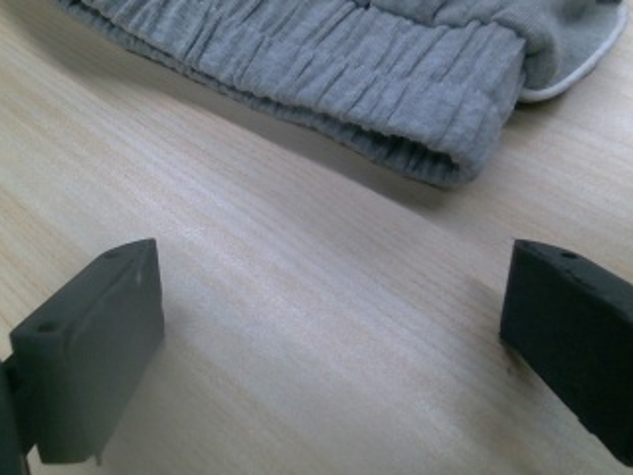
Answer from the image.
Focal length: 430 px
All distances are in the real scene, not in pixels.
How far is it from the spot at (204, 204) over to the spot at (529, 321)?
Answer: 8.2 centimeters.
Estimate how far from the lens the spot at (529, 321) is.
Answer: 8.2 centimeters.
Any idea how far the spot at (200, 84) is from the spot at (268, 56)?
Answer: 2.9 centimeters.
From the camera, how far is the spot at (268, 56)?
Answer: 12.2 centimeters.
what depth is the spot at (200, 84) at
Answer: 13.8 centimeters.
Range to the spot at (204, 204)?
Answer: 11.6 centimeters.
